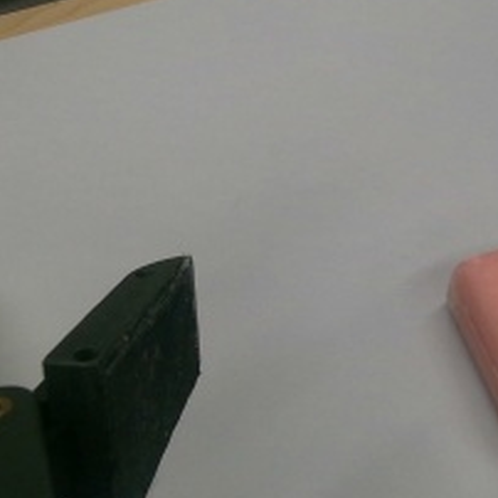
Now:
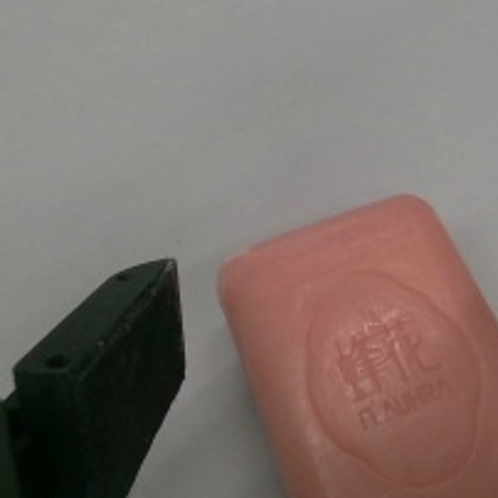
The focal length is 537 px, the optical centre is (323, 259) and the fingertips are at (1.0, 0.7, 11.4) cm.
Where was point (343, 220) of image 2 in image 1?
out of view
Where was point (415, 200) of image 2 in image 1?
out of view
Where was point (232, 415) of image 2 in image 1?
[447, 355]
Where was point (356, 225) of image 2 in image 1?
out of view
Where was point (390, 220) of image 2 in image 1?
out of view
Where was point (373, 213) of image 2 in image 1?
out of view
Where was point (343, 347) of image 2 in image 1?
out of view
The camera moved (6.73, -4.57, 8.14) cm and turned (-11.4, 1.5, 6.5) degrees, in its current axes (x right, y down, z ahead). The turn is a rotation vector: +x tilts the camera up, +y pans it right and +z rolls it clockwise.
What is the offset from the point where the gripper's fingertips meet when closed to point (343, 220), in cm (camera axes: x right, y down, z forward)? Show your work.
Same point in image 1: out of view, so can't triangulate
Depth by eye ≈ 12.1 cm
Right of the camera = (x - centre x) × depth / focal length = (343 - 323) × 12.1 / 537 = 0.5 cm
Down from the camera = (y - centre y) × depth / focal length = (220 - 259) × 12.1 / 537 = -0.9 cm
Offset = (right, down, depth) - fingertips = (0.5, -0.9, 12.1) - (1.0, 0.7, 11.4) = (-0.5, -1.6, 0.7) cm
Between the fingers? maybe
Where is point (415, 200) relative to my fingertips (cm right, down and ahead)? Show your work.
Same point in image 1: out of view, so can't triangulate
Depth by eye ≈ 12.4 cm
Right of the camera = (x - centre x) × depth / focal length = (415 - 323) × 12.4 / 537 = 2.1 cm
Down from the camera = (y - centre y) × depth / focal length = (200 - 259) × 12.4 / 537 = -1.4 cm
Offset = (right, down, depth) - fingertips = (2.1, -1.4, 12.4) - (1.0, 0.7, 11.4) = (1.1, -2.1, 1.0) cm
Between the fingers? no
